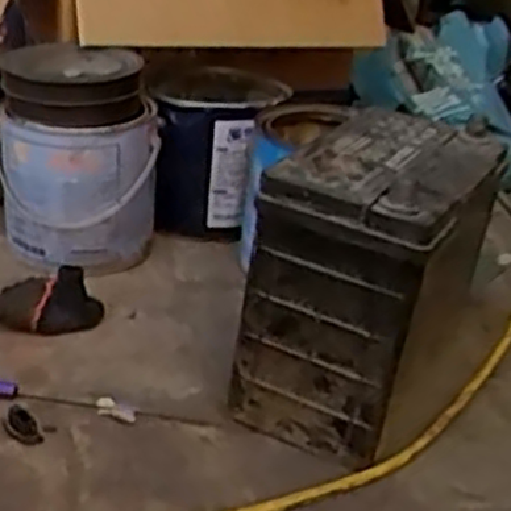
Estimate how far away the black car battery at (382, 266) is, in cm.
72.3
